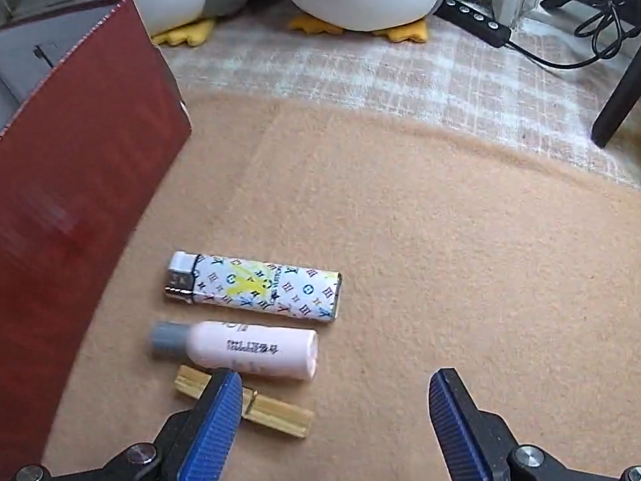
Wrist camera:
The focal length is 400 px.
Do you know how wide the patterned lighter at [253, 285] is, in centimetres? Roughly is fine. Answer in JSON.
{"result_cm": 2}
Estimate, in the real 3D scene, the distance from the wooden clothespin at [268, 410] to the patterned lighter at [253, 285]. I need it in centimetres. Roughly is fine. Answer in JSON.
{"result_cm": 5}
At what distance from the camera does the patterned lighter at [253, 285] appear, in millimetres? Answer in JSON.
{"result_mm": 172}
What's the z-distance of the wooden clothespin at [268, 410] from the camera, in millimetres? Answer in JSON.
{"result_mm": 150}
